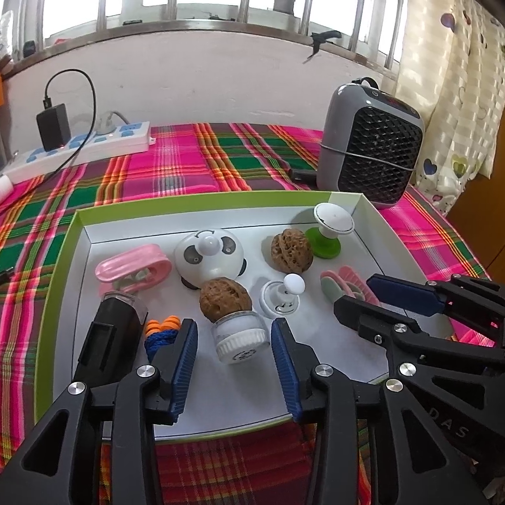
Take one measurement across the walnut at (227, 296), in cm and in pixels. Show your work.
Real size ≈ 2.6 cm
Opposite edges: (199, 305), (246, 290)
Size in pixels = √((246 − 199)² + (305 − 290)²) = 49 px
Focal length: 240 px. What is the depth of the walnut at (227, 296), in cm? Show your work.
Distance from the camera = focal length × real size / size in pixels = 240 × 2.6 / 49 = 12.7 cm
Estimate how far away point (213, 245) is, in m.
0.147
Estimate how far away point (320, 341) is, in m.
0.135
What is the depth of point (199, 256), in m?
0.144
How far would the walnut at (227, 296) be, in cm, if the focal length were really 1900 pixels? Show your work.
Distance from the camera = focal length × real size / size in pixels = 1900 × 2.6 / 49 = 100.8 cm
